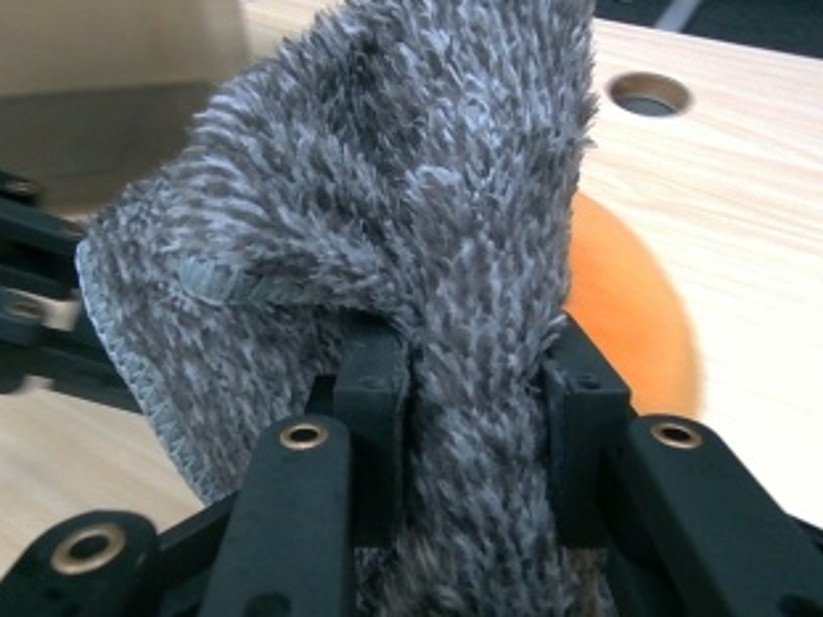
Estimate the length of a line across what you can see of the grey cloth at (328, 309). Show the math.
True span: about 7.8 cm
Endpoints: (92, 315), (563, 305)
Apparent span = sqrt((563 - 92)^2 + (315 - 305)^2) = 471 px
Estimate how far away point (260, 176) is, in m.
0.089
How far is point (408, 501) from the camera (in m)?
0.082
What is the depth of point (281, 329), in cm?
9.5
